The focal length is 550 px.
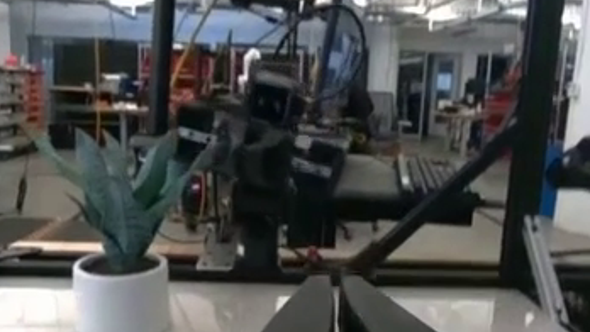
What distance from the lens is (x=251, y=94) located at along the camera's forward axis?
609mm

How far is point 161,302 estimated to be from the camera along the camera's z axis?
0.593 m

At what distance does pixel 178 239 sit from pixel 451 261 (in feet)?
1.455

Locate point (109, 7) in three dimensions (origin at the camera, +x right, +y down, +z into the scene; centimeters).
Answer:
(-170.5, -144.6, 509.8)

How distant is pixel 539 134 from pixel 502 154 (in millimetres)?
76

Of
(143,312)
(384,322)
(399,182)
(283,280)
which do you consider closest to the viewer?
(384,322)

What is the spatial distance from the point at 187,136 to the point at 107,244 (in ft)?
0.477

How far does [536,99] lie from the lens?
767mm

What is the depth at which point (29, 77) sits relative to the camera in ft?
16.502

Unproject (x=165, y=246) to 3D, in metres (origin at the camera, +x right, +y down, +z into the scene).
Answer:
(-0.208, 0.130, 0.871)

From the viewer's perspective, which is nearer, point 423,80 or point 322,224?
point 322,224

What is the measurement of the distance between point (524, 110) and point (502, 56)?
4.658m

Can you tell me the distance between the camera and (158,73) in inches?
46.72

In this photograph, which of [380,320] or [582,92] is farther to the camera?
[582,92]

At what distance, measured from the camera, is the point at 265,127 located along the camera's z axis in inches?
23.39

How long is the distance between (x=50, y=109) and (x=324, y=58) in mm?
4638

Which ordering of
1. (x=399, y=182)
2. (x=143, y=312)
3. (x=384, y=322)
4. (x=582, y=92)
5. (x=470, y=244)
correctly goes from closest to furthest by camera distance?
1. (x=384, y=322)
2. (x=143, y=312)
3. (x=470, y=244)
4. (x=399, y=182)
5. (x=582, y=92)

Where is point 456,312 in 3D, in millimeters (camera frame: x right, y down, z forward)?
(206, 187, 691)

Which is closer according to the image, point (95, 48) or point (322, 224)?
point (322, 224)

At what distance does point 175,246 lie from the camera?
87.2 cm

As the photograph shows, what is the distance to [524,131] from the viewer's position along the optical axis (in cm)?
77.6

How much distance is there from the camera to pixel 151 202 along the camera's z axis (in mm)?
578

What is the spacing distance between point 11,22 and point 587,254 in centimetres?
544.9
